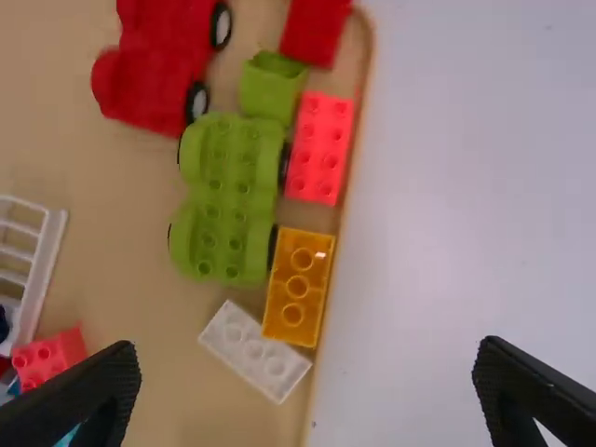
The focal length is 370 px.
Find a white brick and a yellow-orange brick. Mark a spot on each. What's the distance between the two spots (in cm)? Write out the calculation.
White brick: at (253, 349), depth ≈ 21.8 cm
Yellow-orange brick: at (298, 284), depth ≈ 20.4 cm
Offset across the image ≈ 4.9 cm
Depth offset = 21.8 − 20.4 = 1.4 cm
Total distance = √(offset across the image² + depth offset²) = √(4.9² + 1.4²) = 5.1 cm
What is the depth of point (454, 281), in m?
0.220
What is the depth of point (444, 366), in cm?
22.3
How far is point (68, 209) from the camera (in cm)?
23.5
